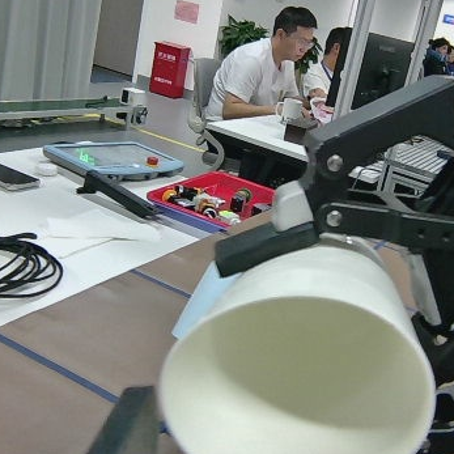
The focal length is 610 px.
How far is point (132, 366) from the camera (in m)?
0.672
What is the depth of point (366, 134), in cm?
22.0
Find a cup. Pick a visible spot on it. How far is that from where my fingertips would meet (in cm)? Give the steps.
Where the fingertips would meet: pixel (348, 396), depth ≈ 16.0 cm
Cup: pixel (300, 386), depth ≈ 19.7 cm
Forward = object depth - fingertip depth = 19.7 - 16.0 = 3.7 cm
Right of the fingertips ≈ -1.3 cm
Down from the fingertips ≈ 1.0 cm
Total distance = √(forward² + right² + down²) = √(3.7² + (-1.3)² + 1.0²) = 4.0 cm
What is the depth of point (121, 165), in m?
1.462
